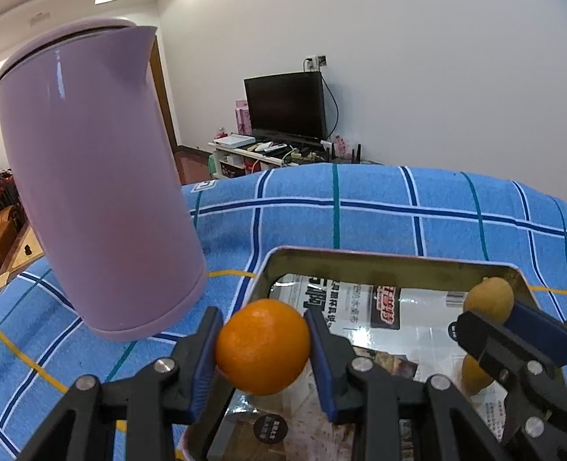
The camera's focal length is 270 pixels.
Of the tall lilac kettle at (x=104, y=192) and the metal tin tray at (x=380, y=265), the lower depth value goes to the tall lilac kettle.
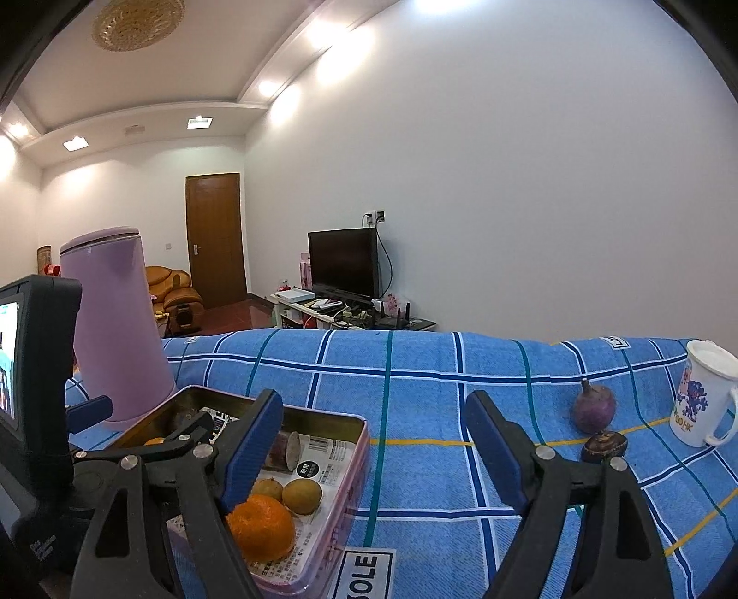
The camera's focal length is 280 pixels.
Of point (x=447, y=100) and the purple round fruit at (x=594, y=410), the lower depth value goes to the purple round fruit at (x=594, y=410).
